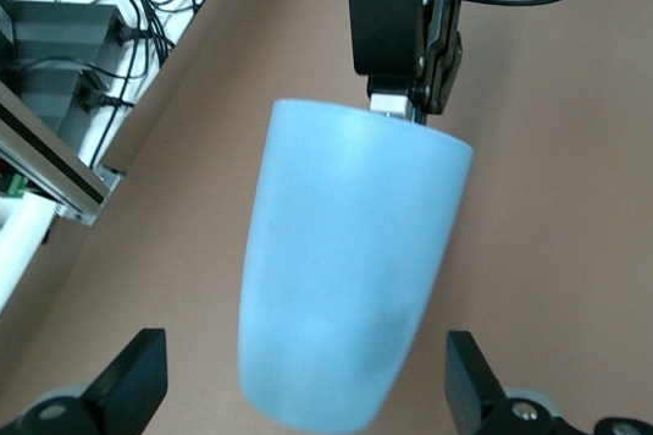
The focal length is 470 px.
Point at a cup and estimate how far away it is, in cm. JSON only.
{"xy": [360, 190], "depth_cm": 20.6}
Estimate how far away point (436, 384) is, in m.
0.503
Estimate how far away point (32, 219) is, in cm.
57.9
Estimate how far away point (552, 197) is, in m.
0.564
